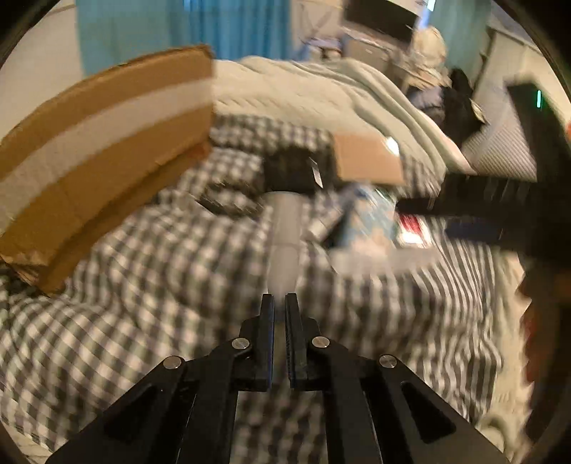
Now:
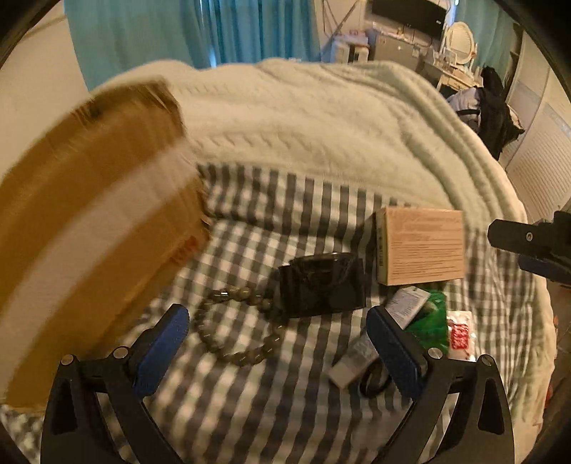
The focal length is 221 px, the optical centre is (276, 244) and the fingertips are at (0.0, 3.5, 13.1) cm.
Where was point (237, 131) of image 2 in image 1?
[227, 97]
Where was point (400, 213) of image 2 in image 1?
[348, 139]
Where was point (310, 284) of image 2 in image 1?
[285, 164]
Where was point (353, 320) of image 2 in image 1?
[317, 200]
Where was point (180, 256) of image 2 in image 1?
[193, 155]
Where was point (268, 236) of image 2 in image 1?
[252, 155]
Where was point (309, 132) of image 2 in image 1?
[280, 98]
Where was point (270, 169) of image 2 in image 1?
[253, 115]
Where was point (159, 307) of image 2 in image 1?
[170, 194]
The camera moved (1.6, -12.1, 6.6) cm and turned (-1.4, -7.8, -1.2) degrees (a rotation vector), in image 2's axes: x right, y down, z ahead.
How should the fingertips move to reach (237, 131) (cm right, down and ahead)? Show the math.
Same point in image 1: (227, 97)
Lens distortion: too large to triangulate
Estimated depth ≈ 24.8 cm
Right of the camera ≈ -4.9 cm
Down from the camera ≈ -14.1 cm
Offset = (right, down, depth) − fingertips = (-4.9, -14.1, 24.8) − (0.0, 3.5, 13.1) = (-4.9, -17.6, 11.7) cm
Between the fingers? no
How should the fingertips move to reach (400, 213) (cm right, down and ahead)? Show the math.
Same point in image 1: (348, 139)
Lens distortion: too large to triangulate
Estimated depth ≈ 17.8 cm
Right of the camera ≈ 11.4 cm
Down from the camera ≈ -2.8 cm
Offset = (right, down, depth) − fingertips = (11.4, -2.8, 17.8) − (0.0, 3.5, 13.1) = (11.4, -6.3, 4.7) cm
Between the fingers? no
